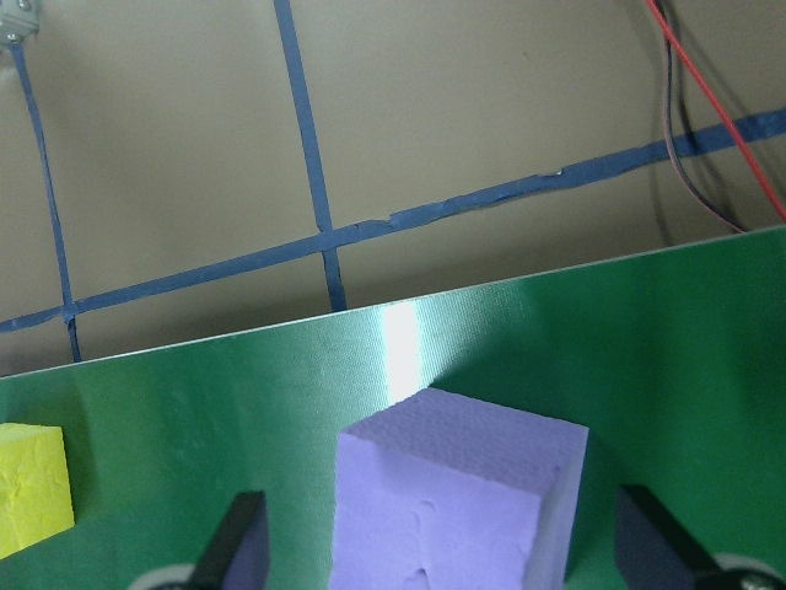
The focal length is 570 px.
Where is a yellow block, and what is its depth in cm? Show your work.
Pixel: (37, 510)
Endpoints: (36, 425), (36, 541)
Size in pixels = 541 - 425 = 116 px
Actual size ~ 6.1 cm
Distance = focal length * actual size / size in pixels = 570 * 6.1 / 116 = 30.0 cm
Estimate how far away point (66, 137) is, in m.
0.432
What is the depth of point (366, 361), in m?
0.228
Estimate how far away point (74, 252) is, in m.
0.436
